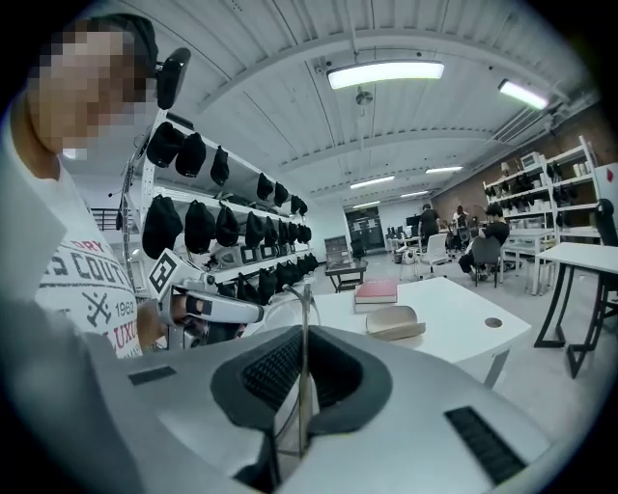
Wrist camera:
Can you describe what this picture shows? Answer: A fisheye view from a gripper shows a bright workshop with white tables, shelves of black items, a person close by on the left and other people working in the background.
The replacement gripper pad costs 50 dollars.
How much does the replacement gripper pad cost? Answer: The replacement gripper pad costs 50 dollars.
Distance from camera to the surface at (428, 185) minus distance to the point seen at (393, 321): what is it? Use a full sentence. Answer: The surface at (428, 185) sits deeper in the scene than the point seen at (393, 321), by 12.2 feet.
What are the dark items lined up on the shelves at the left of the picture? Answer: Black caps
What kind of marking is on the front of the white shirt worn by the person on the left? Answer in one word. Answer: Lettering
